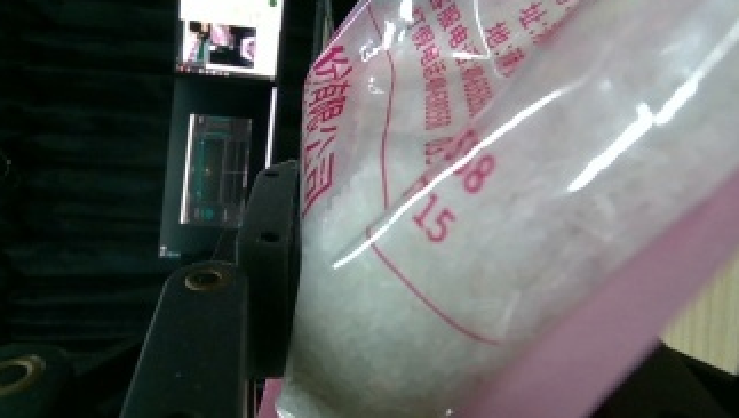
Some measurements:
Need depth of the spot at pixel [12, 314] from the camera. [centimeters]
189.4cm.
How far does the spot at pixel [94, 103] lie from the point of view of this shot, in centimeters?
189.8cm.
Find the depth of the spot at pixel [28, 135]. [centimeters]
187.1cm.
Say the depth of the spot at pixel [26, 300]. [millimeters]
1899mm.
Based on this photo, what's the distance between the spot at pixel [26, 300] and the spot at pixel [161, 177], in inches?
29.2in.
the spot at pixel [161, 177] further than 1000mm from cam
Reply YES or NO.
YES.
